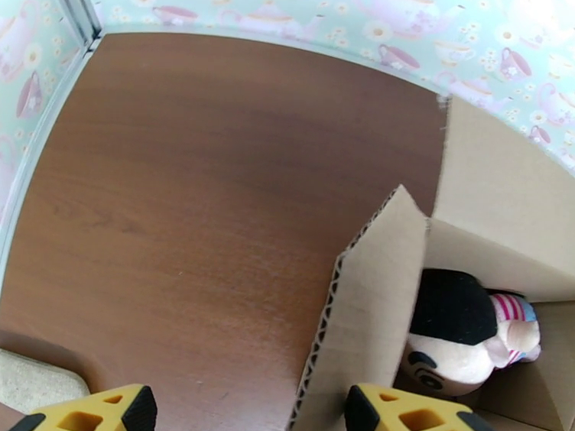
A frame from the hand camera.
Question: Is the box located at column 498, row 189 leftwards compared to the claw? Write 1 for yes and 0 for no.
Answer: 0

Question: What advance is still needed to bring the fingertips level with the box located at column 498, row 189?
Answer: The box located at column 498, row 189: 8.0 cm.

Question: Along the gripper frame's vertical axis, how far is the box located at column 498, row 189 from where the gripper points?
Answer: Shift 4.5 cm up.

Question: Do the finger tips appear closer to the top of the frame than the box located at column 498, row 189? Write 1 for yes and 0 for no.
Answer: 0.

